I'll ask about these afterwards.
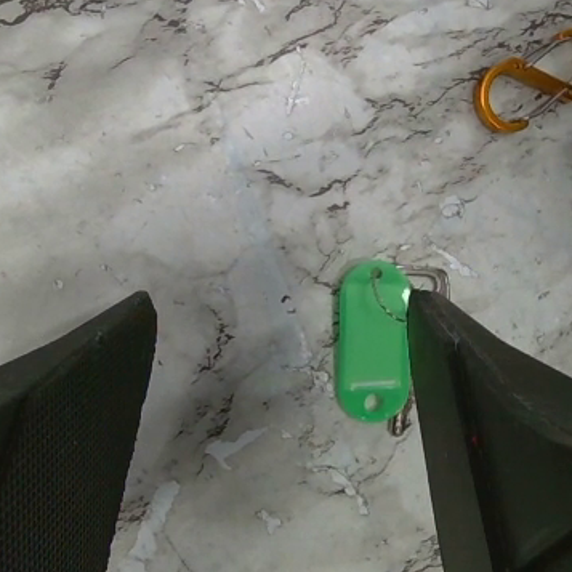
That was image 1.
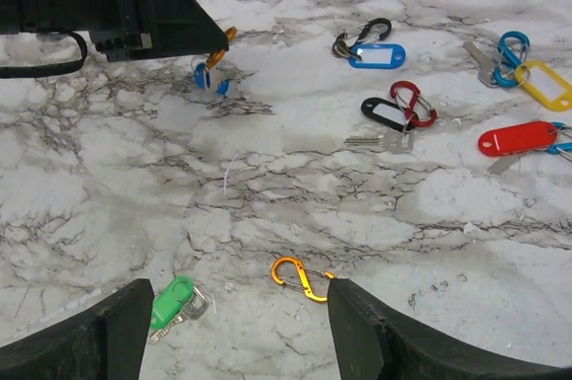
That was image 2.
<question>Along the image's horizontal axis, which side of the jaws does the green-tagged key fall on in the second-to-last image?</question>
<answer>Right.</answer>
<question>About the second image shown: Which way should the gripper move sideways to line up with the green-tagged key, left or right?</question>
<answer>Left.</answer>
